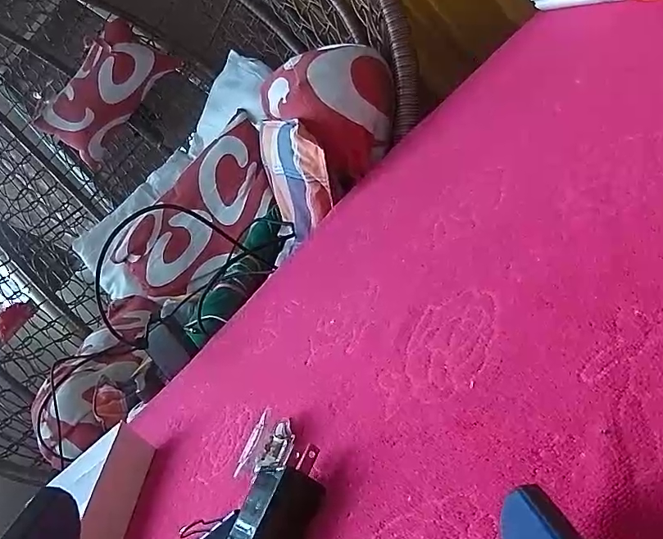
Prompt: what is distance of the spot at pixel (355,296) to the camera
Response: About 32.0 cm

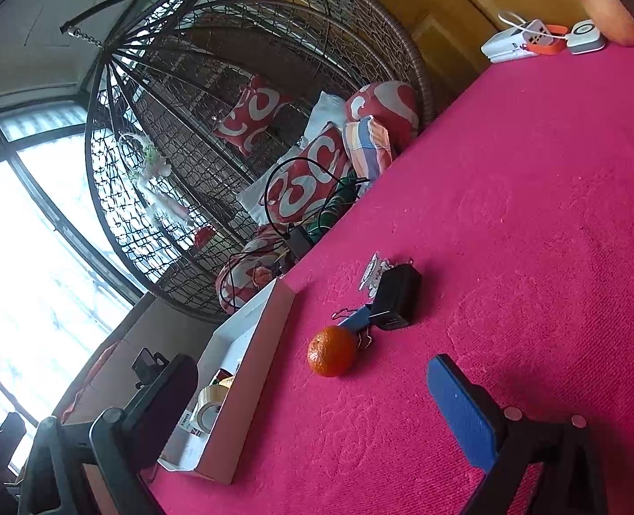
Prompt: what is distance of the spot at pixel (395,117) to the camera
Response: About 41.7 cm

